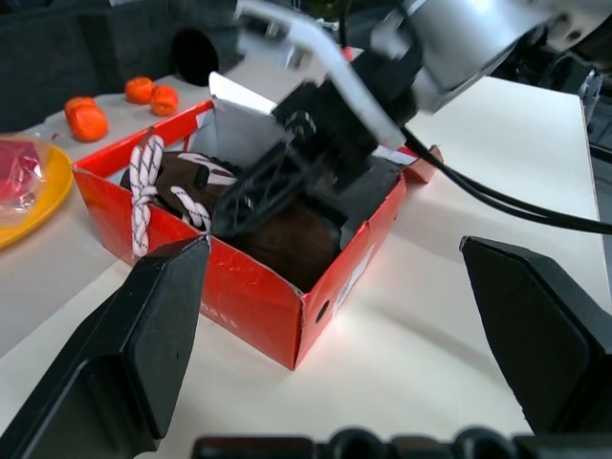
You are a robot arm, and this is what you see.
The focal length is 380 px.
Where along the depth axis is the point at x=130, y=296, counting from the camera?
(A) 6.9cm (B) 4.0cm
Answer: A
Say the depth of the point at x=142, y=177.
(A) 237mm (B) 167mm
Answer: A
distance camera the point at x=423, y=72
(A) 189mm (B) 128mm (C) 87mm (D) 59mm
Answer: A
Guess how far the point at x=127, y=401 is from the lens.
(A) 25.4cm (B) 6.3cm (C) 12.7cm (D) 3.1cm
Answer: B
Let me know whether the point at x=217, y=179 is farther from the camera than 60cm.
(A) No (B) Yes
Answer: A
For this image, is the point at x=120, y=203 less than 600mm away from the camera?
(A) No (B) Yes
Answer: B
